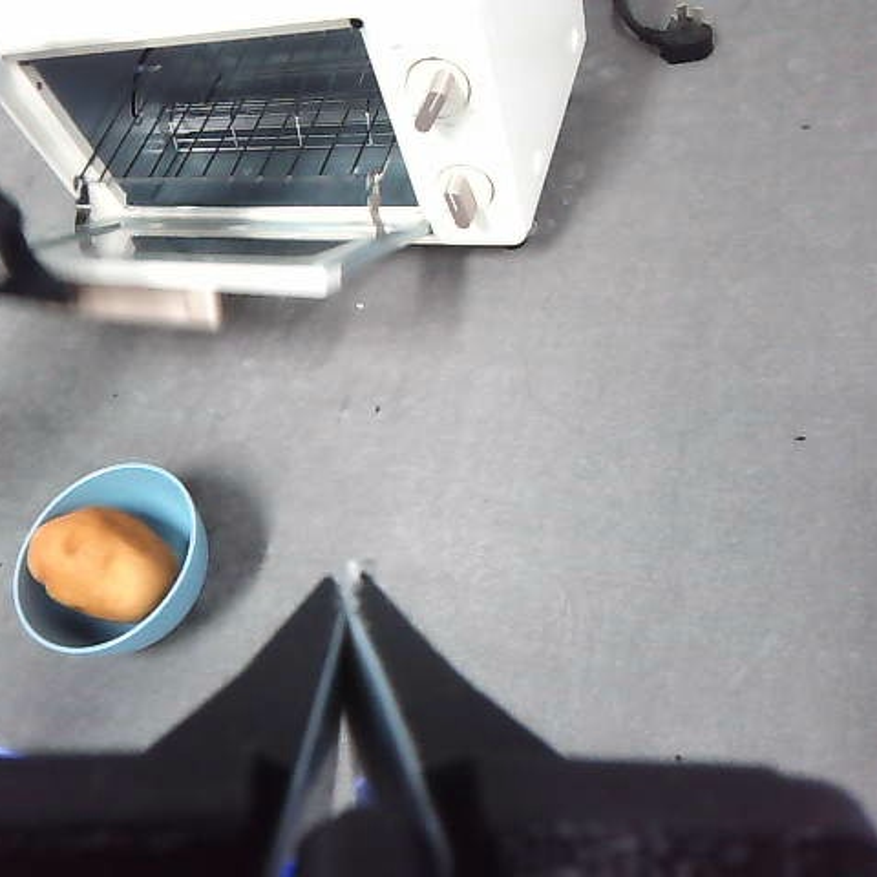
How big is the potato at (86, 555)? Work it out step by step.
Actual span ≈ 8.7 cm
Opposite edges: (33, 534), (169, 588)
Span in the image = √((169 - 33)² + (588 - 534)²) = 146 px
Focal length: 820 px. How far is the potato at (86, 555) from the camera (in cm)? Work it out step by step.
Depth = focal length × actual span / span in the image = 820 × 8.7 / 146 = 48.9 cm
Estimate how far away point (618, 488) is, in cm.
47.1
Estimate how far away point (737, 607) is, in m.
0.42
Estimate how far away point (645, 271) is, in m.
0.54
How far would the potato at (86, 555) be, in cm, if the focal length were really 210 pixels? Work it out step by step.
Depth = focal length × actual span / span in the image = 210 × 8.7 / 146 = 12.5 cm
